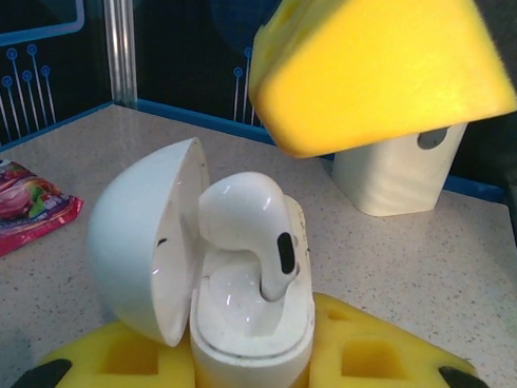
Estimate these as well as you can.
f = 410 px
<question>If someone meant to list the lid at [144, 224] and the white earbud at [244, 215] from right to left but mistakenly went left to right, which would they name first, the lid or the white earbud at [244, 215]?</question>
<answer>the lid</answer>
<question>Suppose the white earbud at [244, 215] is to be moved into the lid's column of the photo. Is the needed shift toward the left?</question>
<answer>yes</answer>
